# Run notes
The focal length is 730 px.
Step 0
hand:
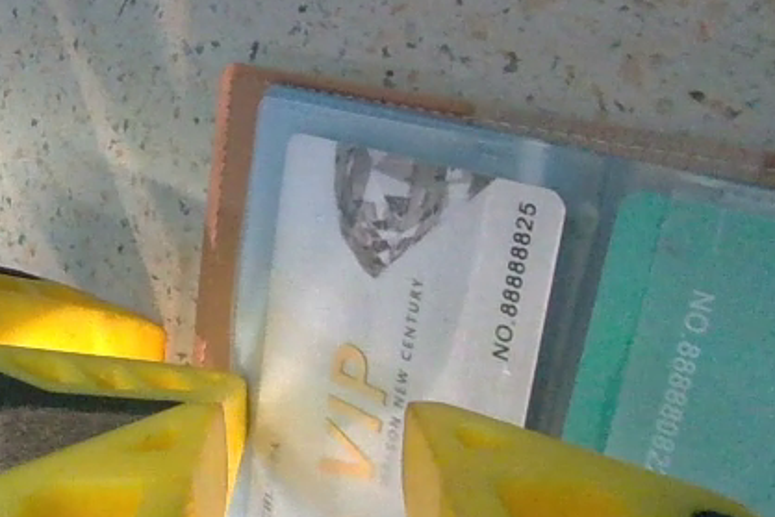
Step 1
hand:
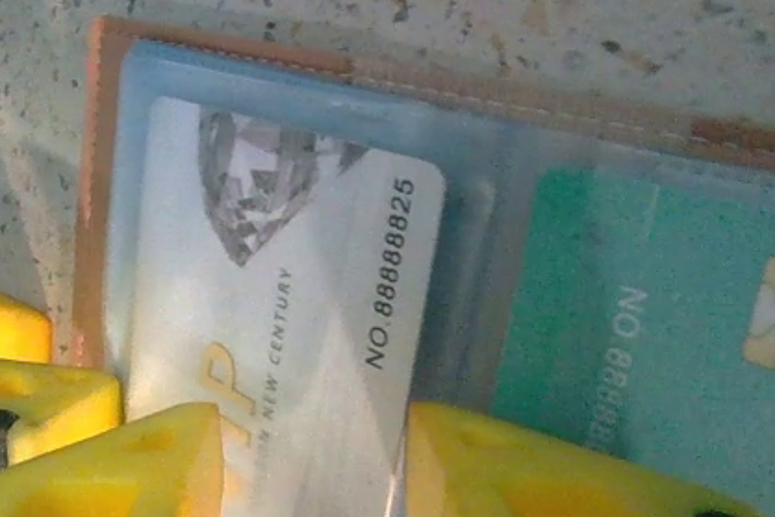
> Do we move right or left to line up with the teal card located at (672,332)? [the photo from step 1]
right
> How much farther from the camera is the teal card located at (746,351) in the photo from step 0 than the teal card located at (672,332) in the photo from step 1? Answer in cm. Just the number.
2.0
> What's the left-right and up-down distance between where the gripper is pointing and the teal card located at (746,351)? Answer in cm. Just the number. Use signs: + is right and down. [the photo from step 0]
(5.7, -0.9)
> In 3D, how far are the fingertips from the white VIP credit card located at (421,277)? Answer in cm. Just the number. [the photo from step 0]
4.1
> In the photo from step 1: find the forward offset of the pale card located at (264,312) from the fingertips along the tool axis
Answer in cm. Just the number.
1.9
